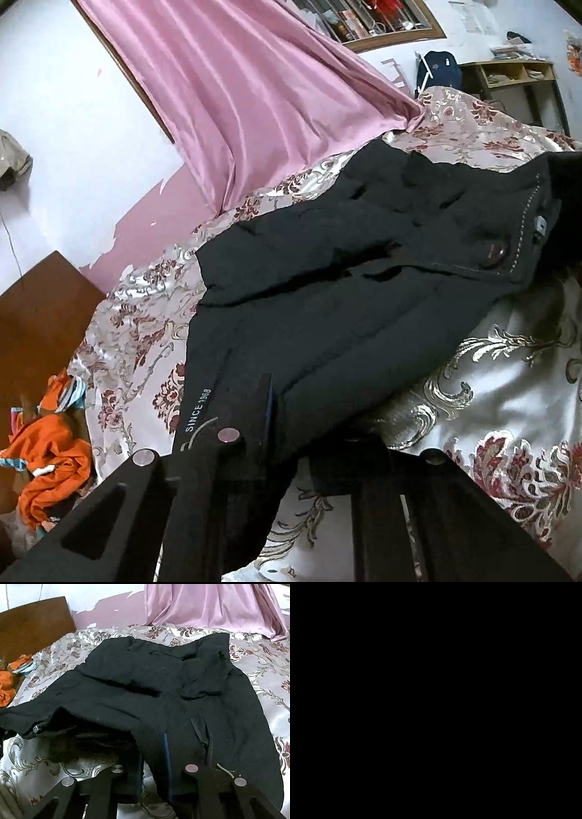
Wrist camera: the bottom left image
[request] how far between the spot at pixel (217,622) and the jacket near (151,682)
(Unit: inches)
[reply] Roughly 38.4 in.
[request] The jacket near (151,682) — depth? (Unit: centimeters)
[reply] Roughly 38.5 cm.
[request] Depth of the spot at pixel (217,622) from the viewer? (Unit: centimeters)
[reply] Roughly 101.3 cm.
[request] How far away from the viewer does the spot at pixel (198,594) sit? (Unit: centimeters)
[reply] Roughly 97.8 cm.
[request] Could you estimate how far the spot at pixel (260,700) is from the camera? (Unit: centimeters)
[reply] Roughly 26.7 cm.
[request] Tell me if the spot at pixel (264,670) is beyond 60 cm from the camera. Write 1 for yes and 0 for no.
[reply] 0
